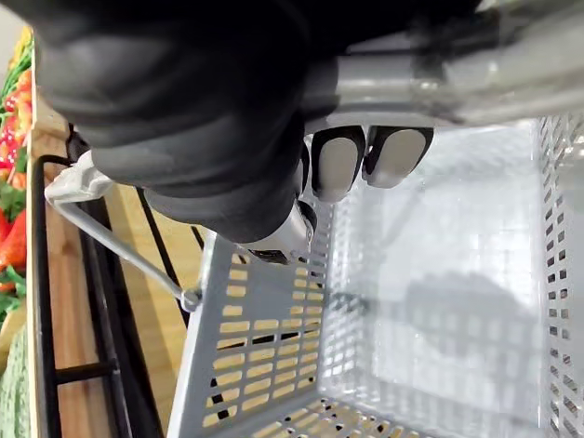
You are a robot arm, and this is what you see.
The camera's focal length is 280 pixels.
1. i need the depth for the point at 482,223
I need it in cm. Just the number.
28.3
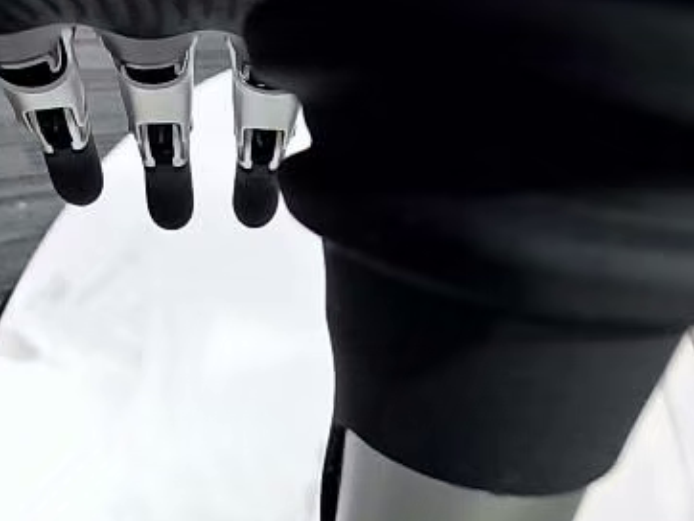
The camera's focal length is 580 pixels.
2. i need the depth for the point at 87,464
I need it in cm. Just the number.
25.0
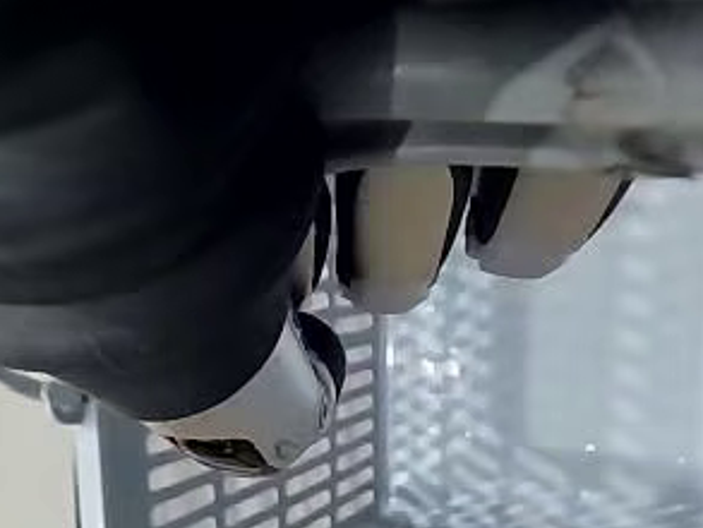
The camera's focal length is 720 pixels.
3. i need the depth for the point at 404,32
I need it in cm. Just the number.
6.5
